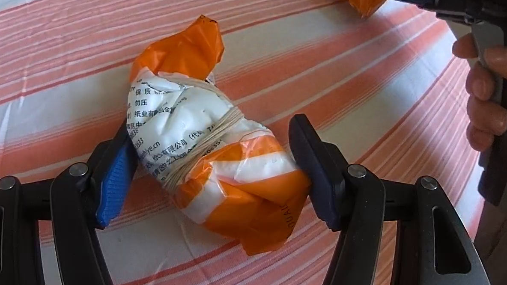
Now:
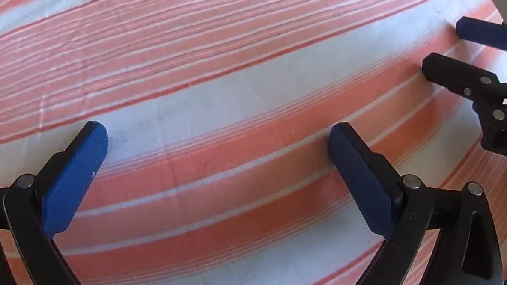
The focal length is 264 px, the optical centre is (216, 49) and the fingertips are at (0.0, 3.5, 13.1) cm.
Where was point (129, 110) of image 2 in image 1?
[104, 74]
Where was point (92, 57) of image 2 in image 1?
[71, 33]
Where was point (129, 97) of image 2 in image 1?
[104, 64]
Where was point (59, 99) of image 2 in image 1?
[41, 68]
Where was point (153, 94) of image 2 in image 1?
[125, 61]
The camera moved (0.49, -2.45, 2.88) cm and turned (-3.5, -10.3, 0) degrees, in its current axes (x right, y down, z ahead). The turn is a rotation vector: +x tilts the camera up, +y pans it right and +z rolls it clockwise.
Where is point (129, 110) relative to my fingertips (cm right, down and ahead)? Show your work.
Match in image 1: (104, 74)
Lens distortion: small
Without the rotation = (104, 74) rotated by (3.5, 10.3, 0) degrees = (157, 57)
Shift in y = 57 − 110 = -53 px
Pixels from centre = 57 − 49 = 8 px
Depth = (focal length × move down − pixels from centre × move ahead) ÷ shift = (264 × (-2.45) − 8 × 2.88) ÷ (-53) = (-646.8 − 23.04) ÷ (-53) = -669.84 ÷ (-53) = 12.6 cm
Right of the camera ≈ -4.4 cm
Down from the camera ≈ 3.1 cm
From the fingertips = (right, down, depth) − fingertips = (-4.4, 3.1, 12.6) − (0.0, 3.5, 13.1) = (-4.4, -0.4, -0.5) cm
Is that point where the fingertips would close? maybe
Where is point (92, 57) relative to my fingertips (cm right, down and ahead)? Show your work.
Match in image 1: (71, 33)
Lens distortion: significant, but it mostly cancels in the depth
Without the rotation = (71, 33) rotated by (3.5, 10.3, 0) degrees = (127, 19)
Shift in y = 19 − 57 = -38 px
Pixels from centre = 19 − 49 = -30 px
Depth = (focal length × move down − pixels from centre × move ahead) ÷ shift = (264 × (-2.45) − (-30) × 2.88) ÷ (-38) = (-646.8 − (-86.4)) ÷ (-38) = -560.4 ÷ (-38) = 14.7 cm
Right of the camera ≈ -7.4 cm
Down from the camera ≈ 0.5 cm
From the fingertips = (right, down, depth) − fingertips = (-7.4, 0.5, 14.7) − (0.0, 3.5, 13.1) = (-7.4, -3.0, 1.6) cm
Is that point where the fingertips would close? no
